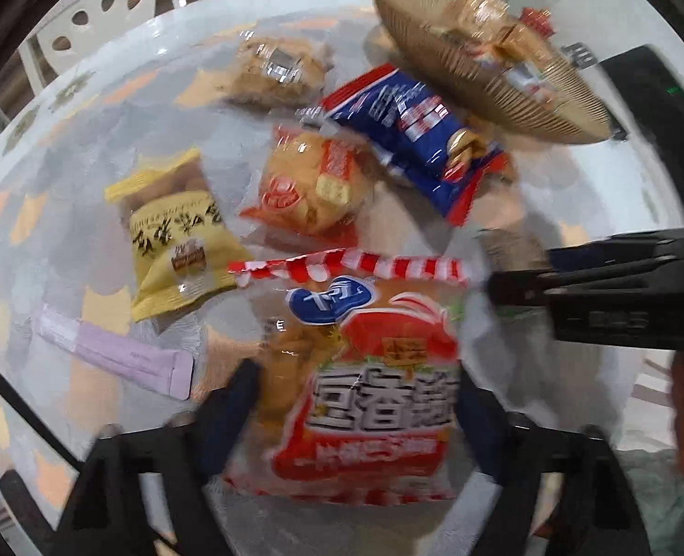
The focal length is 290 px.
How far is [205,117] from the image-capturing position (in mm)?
157

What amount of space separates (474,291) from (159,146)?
22.2 centimetres

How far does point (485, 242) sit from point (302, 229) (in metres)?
0.116

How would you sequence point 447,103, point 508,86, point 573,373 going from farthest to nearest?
point 447,103 > point 573,373 > point 508,86

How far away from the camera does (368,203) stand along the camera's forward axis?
15.7 cm

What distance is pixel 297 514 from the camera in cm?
10.6

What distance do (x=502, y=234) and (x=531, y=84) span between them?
124 millimetres

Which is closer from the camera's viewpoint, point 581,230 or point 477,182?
point 477,182

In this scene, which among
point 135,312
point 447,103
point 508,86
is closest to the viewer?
point 135,312

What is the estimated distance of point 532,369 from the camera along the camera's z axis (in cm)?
14.7

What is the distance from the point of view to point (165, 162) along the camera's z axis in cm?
14.5

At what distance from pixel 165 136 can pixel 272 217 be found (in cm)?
11.9

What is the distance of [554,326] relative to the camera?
3.86 inches

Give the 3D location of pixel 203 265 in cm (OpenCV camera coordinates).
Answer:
(-6.1, -0.6, 11.6)

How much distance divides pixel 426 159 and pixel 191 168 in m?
0.130

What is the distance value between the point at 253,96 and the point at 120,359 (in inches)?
6.87

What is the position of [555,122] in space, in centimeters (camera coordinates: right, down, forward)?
(14.5, -10.9, 13.1)

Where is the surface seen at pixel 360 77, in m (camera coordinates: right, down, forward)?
(0.011, -0.123, 0.142)

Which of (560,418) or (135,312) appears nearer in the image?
(135,312)

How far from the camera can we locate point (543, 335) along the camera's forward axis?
15.5cm

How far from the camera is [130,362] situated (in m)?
0.113

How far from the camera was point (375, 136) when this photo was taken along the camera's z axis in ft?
0.444

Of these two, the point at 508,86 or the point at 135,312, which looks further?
the point at 508,86
